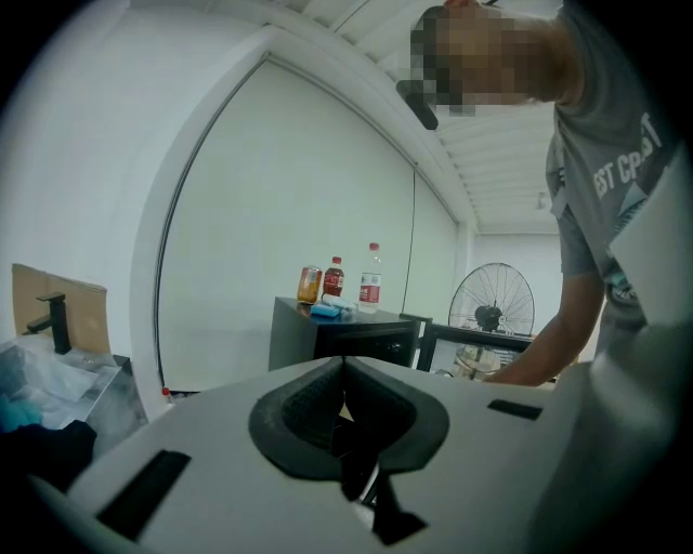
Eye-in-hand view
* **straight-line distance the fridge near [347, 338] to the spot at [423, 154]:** 81.5 inches
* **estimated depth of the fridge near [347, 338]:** 12.5 inches
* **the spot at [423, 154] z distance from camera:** 57.7 inches
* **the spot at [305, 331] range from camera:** 12.3 inches
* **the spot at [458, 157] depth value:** 64.2 inches
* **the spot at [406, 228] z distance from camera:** 58.9 inches
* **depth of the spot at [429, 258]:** 73.5 inches
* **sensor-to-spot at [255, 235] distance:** 27.9 inches
